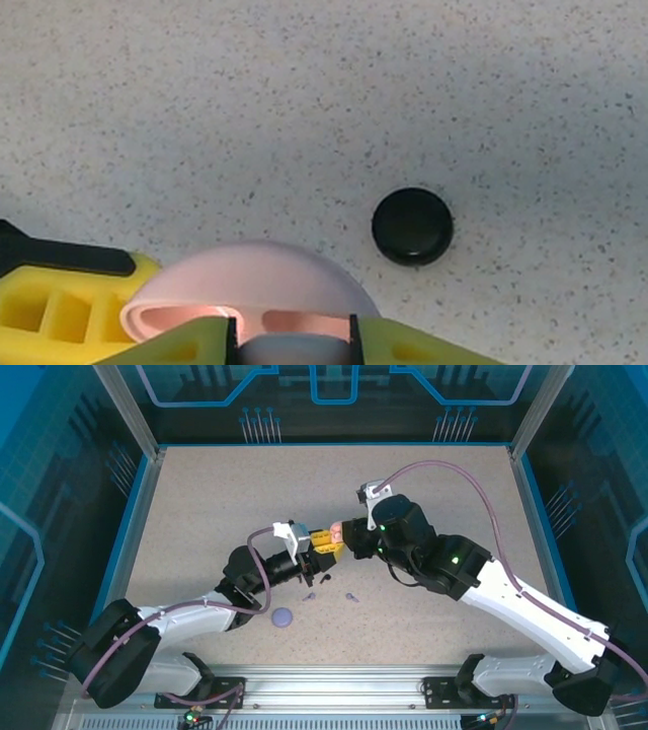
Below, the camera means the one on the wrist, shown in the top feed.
the round black disc-shaped case seen at (412, 226) width estimate: 4.8cm.
distance from camera to the round black disc-shaped case seen at (412, 226): 39.5cm.
